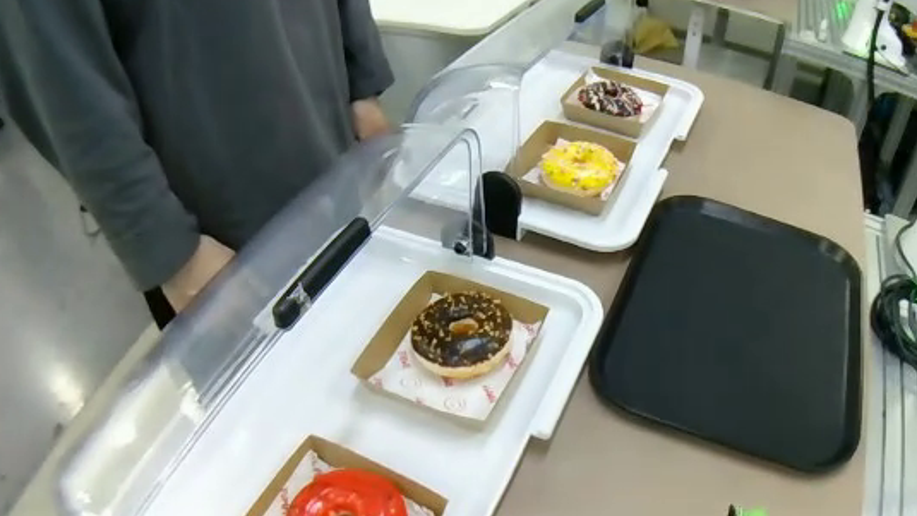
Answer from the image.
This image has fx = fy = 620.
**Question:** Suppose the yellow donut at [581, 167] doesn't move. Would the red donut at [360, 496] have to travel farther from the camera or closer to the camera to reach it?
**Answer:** Farther.

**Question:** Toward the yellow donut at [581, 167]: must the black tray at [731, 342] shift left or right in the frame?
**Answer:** Left.

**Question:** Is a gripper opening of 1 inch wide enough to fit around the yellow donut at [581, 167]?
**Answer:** No.

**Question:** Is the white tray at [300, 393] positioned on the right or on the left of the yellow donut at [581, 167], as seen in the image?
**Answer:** Left.

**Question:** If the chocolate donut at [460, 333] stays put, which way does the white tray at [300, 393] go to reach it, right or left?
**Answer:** Right.

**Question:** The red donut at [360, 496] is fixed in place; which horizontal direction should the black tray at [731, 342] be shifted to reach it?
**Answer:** Left.

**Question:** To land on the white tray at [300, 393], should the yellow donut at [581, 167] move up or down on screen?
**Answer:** Down.

